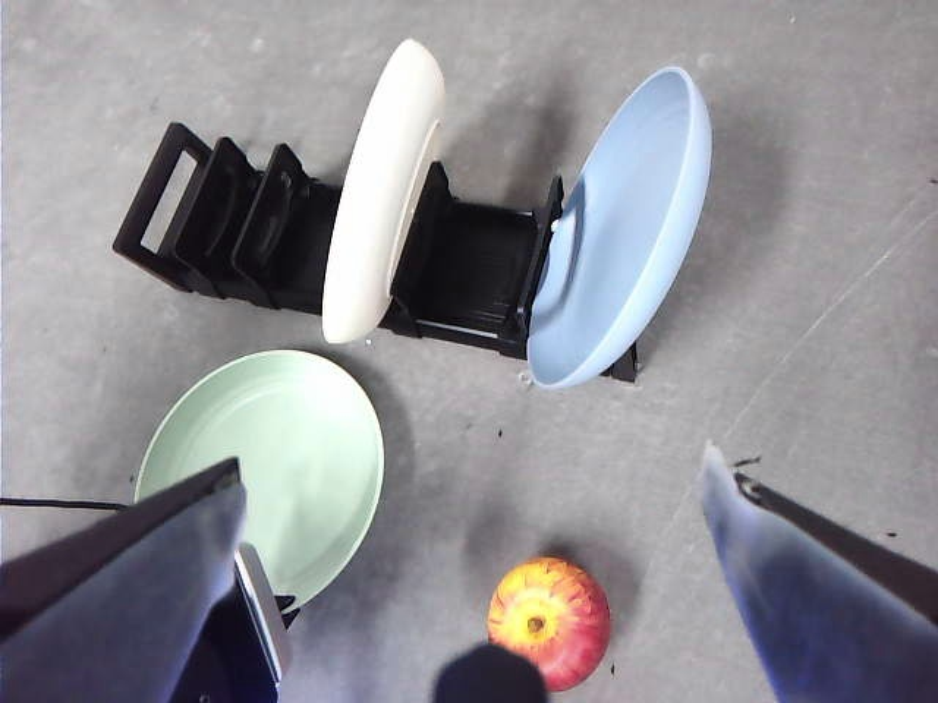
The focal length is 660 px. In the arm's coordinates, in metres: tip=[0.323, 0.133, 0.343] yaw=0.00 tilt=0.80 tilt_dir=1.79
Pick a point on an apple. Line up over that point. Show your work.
Apple: pixel (550, 620)
Going straight down, the gripper lands at: (577, 578)
Gap right in the picture ~ -0.015 m
Gap up in the picture ~ -0.022 m
Picture right, in the arm's axes = (cos(yaw), sin(yaw)) = (cos(0.00), sin(0.00)) = (1.000, 0.000)
Picture up, in the arm's axes = (-sin(yaw), cos(yaw)) = (0.000, 1.000)
Move = gap right * picture right + gap up * picture up = -0.015 * (1.000, 0.000) + (-0.022) * (0.000, 1.000) = (-0.015, -0.022) m
Target = tip + move = (0.323, 0.133) + (-0.015, -0.022) = (0.308, 0.111) m
Length of the move = sqrt((-0.015)**2 + (-0.022)**2) = 0.027 m
Lined up before the move (within 0.02 m)? 0.027 >= 0.02, so no
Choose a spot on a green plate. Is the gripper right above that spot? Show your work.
Green plate: pixel (266, 456)
Going straight down, the gripper lands at: (577, 578)
Gap right in the picture ~ -0.237 m
Gap up in the picture ~ 0.094 m
Picture right, in the arm's axes = (cos(yaw), sin(yaw)) = (cos(0.00), sin(0.00)) = (1.000, 0.000)
Picture up, in the arm's axes = (-sin(yaw), cos(yaw)) = (0.000, 1.000)
Move = gap right * picture right + gap up * picture up = -0.237 * (1.000, 0.000) + 0.094 * (0.000, 1.000) = (-0.237, 0.094) m
Target = tip + move = (0.323, 0.133) + (-0.237, 0.094) = (0.086, 0.227) m
Length of the move = sqrt((-0.237)**2 + 0.094**2) = 0.255 m
Lined up (within 0.02 m)? 0.255 >= 0.02, so no
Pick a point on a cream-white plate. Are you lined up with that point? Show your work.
Cream-white plate: pixel (384, 182)
Going straight down, the gripper lands at: (577, 578)
Gap right in the picture ~ -0.080 m
Gap up in the picture ~ 0.184 m
Picture right, in the arm's axes = (cos(yaw), sin(yaw)) = (cos(0.00), sin(0.00)) = (1.000, 0.000)
Picture up, in the arm's axes = (-sin(yaw), cos(yaw)) = (0.000, 1.000)
Move = gap right * picture right + gap up * picture up = -0.080 * (1.000, 0.000) + 0.184 * (0.000, 1.000) = (-0.080, 0.184) m
Target = tip + move = (0.323, 0.133) + (-0.080, 0.184) = (0.243, 0.317) m
Length of the move = sqrt((-0.080)**2 + 0.184**2) = 0.201 m
Lined up (within 0.02 m)? 0.201 >= 0.02, so no
